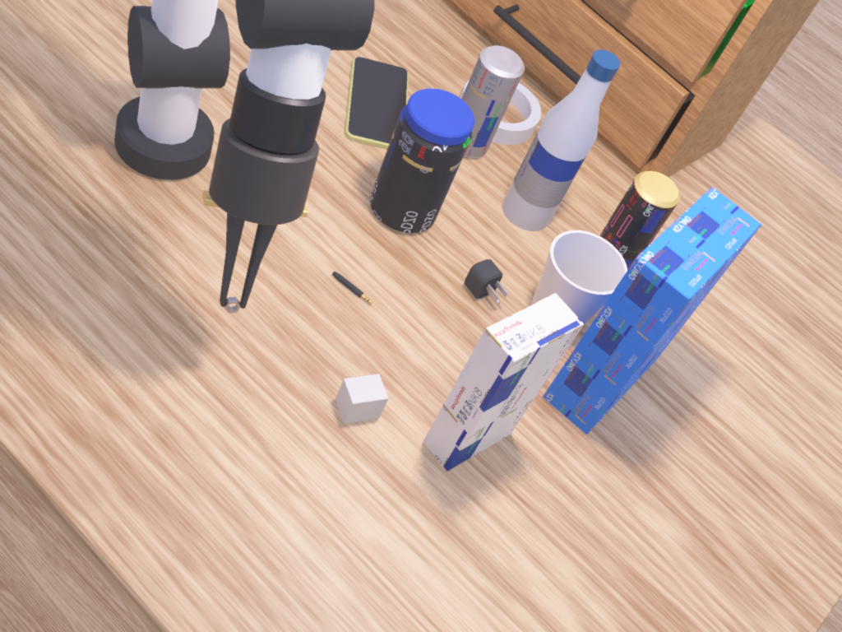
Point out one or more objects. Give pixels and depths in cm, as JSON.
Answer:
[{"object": "bottle", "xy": [559, 148], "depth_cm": 117.7}, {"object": "plug", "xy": [350, 286], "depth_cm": 113.6}]

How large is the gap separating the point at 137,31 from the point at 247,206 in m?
0.282

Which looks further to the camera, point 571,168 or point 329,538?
point 571,168

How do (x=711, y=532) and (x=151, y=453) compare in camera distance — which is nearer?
(x=151, y=453)

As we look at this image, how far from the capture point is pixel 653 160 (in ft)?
4.584

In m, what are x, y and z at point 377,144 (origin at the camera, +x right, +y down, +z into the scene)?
(-0.051, -0.200, 1.282)

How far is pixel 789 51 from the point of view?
3414 mm

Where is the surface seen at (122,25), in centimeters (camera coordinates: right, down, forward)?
(-34.9, -34.0, 128.8)

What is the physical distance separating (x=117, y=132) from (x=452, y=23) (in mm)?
530

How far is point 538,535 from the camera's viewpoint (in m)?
1.025

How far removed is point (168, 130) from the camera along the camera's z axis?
112.9cm

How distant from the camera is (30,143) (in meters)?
1.137

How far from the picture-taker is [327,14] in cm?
80.1

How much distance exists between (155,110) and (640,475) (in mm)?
610

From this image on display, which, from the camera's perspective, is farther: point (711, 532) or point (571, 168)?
point (571, 168)

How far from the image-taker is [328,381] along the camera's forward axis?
1063 millimetres

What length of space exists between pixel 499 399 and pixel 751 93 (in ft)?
2.177

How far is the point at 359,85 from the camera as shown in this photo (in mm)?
1332
